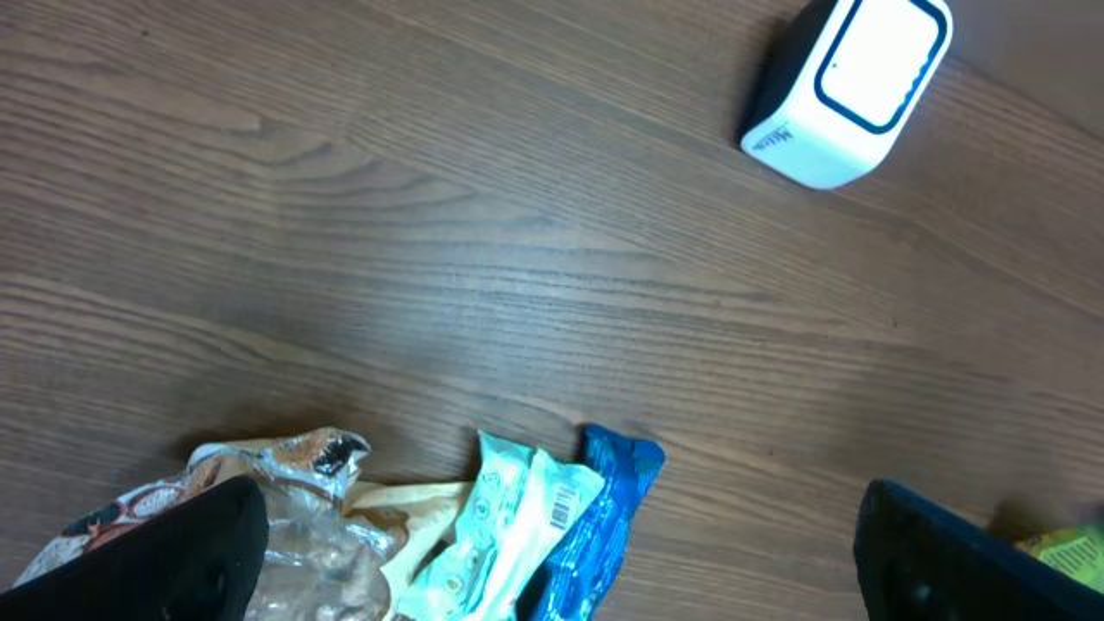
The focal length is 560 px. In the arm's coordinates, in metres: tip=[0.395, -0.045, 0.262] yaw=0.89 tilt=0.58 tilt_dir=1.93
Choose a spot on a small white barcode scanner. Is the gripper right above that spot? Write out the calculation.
Small white barcode scanner: pixel (859, 50)
Going straight down, the gripper lands at: (417, 379)
Error right in the image ~ 0.272 m
Error up in the image ~ 0.215 m
Image right, in the arm's axes = (cos(yaw), sin(yaw)) = (cos(0.89), sin(0.89)) = (0.629, 0.777)
Image up, in the arm's axes = (-sin(yaw), cos(yaw)) = (-0.777, 0.629)
Move = error right * image right + error up * image up = 0.272 * (0.629, 0.777) + 0.215 * (-0.777, 0.629) = (0.004, 0.347) m
Target = tip + move = (0.395, -0.045) + (0.004, 0.347) = (0.399, 0.302) m
Distance to move = sqrt(0.004**2 + 0.347**2) = 0.347 m
Lined up (within 0.02 m)? 0.347 >= 0.02, so no
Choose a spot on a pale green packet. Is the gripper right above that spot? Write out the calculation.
Pale green packet: pixel (535, 492)
Going straight down, the gripper lands at: (417, 379)
Error right in the image ~ 0.064 m
Error up in the image ~ -0.063 m
Image right, in the arm's axes = (cos(yaw), sin(yaw)) = (cos(0.89), sin(0.89)) = (0.629, 0.777)
Image up, in the arm's axes = (-sin(yaw), cos(yaw)) = (-0.777, 0.629)
Move = error right * image right + error up * image up = 0.064 * (0.629, 0.777) + (-0.063) * (-0.777, 0.629) = (0.089, 0.010) m
Target = tip + move = (0.395, -0.045) + (0.089, 0.010) = (0.484, -0.035) m
Distance to move = sqrt(0.089**2 + 0.010**2) = 0.090 m
Lined up (within 0.02 m)? 0.090 >= 0.02, so no
